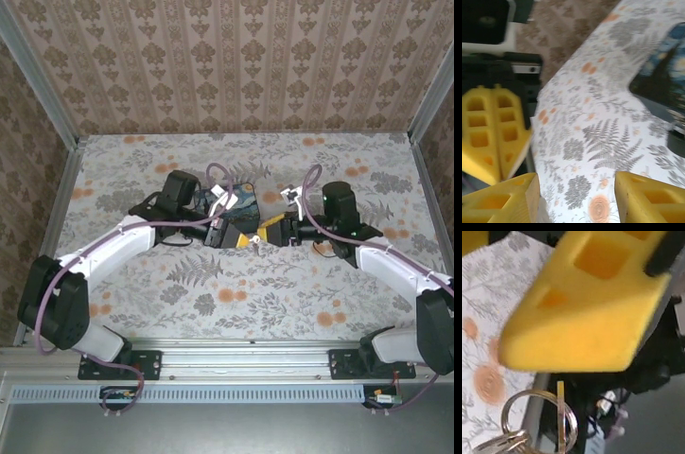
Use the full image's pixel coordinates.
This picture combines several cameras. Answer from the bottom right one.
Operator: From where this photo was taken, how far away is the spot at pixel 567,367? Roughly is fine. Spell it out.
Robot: ten centimetres
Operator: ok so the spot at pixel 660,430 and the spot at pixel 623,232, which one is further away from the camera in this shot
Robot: the spot at pixel 660,430
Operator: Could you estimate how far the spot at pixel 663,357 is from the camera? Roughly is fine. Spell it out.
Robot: forty-two centimetres
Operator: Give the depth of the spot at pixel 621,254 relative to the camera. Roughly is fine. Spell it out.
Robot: ten centimetres
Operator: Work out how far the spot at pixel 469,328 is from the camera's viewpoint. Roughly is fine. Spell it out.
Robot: thirty-nine centimetres
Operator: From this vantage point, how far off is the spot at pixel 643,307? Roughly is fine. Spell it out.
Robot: nine centimetres
